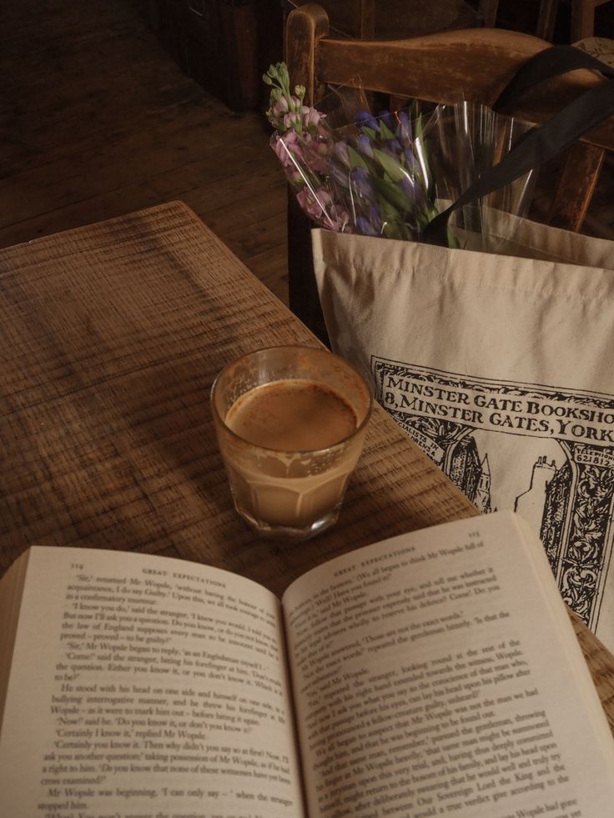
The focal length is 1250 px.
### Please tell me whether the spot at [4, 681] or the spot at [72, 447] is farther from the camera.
the spot at [72, 447]

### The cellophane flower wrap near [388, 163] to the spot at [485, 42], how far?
14.3 centimetres

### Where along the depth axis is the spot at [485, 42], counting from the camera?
115.9 centimetres

